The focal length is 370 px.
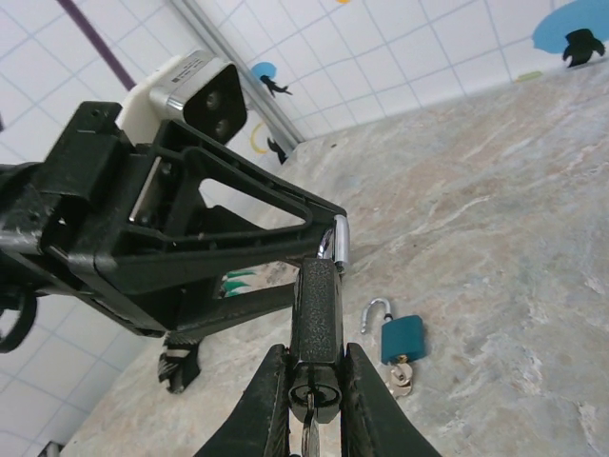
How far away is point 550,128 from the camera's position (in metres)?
0.384

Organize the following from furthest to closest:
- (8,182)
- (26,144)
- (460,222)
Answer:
(26,144) > (460,222) > (8,182)

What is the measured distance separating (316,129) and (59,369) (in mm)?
666

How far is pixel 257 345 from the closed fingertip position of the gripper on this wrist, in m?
0.370

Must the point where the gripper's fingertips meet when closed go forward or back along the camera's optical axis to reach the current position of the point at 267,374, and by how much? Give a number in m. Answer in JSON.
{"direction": "back", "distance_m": 0.020}

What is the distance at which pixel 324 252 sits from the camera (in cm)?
13.6

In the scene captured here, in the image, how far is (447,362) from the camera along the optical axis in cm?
28.5

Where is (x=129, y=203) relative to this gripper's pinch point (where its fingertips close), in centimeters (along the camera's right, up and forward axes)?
(-6.1, 4.3, 2.7)

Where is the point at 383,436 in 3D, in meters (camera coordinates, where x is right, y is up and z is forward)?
(0.011, -0.031, 0.056)

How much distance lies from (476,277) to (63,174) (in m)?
0.307

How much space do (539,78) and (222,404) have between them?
541 millimetres

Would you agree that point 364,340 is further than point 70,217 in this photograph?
Yes

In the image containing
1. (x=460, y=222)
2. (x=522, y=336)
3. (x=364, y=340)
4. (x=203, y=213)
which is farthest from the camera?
(x=460, y=222)

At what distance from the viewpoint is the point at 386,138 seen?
0.597m

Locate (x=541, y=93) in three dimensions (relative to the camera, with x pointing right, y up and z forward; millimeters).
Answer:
(273, 158, 430)

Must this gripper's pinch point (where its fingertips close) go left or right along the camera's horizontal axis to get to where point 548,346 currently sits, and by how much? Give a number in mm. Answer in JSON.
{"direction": "right", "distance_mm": 160}

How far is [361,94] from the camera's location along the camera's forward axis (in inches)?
26.95

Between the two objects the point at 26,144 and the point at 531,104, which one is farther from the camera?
the point at 26,144

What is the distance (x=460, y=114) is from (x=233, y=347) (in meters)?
0.434

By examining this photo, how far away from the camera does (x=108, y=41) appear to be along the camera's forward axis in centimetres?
65.1

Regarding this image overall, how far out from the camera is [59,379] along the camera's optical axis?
0.613 meters

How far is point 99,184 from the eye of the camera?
121 millimetres

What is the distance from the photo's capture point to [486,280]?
0.311 meters

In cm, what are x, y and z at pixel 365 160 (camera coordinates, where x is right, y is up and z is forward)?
(9.1, 10.9, 59.1)

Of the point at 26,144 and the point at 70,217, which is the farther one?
the point at 26,144

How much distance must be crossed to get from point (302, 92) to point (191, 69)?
24.43 inches

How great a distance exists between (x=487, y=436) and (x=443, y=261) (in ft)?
0.514
